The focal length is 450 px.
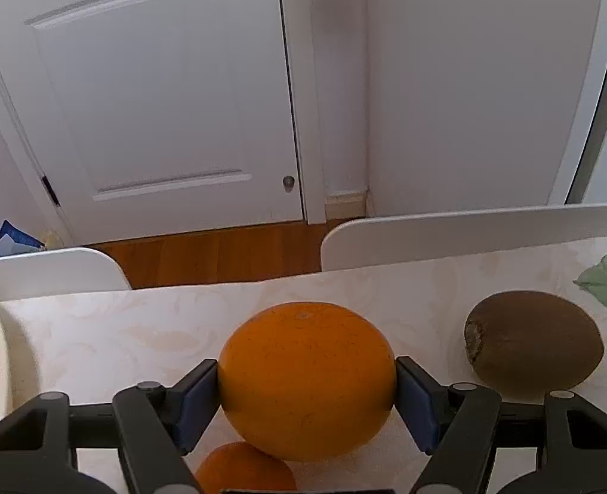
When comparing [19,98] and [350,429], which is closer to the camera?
[350,429]

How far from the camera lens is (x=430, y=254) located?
0.22m

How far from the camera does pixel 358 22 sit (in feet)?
3.07

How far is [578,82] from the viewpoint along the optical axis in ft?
0.77

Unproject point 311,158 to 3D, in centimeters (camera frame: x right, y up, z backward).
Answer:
(2.1, 24.2, -120.6)

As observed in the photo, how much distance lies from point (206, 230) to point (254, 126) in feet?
1.31

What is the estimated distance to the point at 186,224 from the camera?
1.35m

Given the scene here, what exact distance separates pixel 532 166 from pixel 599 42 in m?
0.13

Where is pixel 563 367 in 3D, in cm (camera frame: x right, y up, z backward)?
(10.6, -4.8, -15.5)

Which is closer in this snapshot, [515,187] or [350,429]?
[350,429]

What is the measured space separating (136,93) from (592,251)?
107.2 cm

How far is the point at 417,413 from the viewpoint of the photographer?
111 mm

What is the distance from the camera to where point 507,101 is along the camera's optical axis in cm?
34.9

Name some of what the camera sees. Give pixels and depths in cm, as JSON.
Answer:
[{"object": "tabletop", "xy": [123, 331], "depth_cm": 21.1}, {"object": "orange", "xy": [307, 379], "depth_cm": 12.2}, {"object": "kiwi", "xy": [533, 340], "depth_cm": 15.8}]

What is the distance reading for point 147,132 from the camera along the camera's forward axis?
1107 mm

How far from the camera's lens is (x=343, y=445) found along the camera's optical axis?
122 mm

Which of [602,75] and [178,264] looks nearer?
[602,75]

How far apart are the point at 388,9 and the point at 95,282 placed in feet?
2.40
